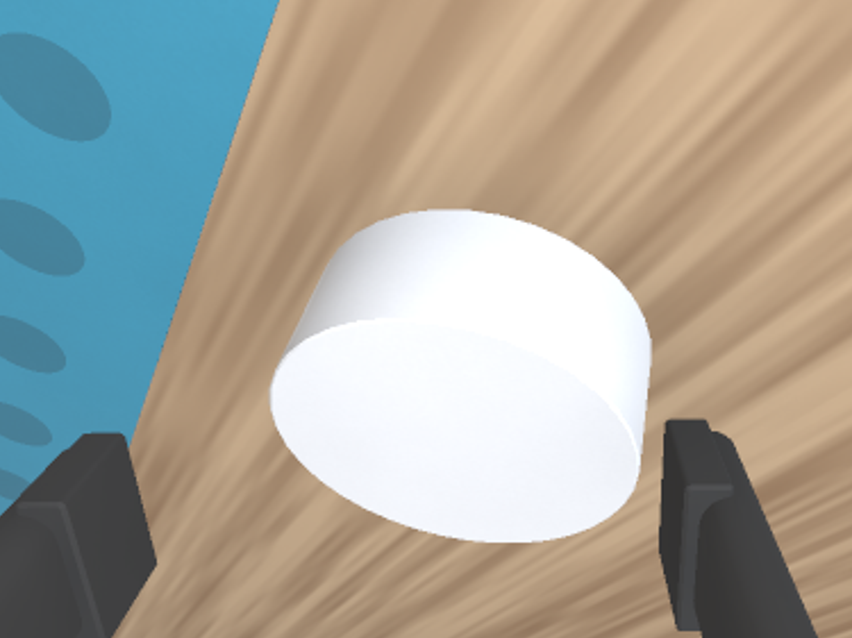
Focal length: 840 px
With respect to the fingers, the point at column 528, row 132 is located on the right.
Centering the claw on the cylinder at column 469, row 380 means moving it 1.0 cm right and 1.7 cm up.
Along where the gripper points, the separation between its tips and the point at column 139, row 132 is 2.5 cm.
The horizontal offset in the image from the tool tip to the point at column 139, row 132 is 3.9 cm left.
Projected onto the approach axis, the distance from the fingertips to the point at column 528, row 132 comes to 1.3 cm.
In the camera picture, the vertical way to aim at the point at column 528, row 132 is up.
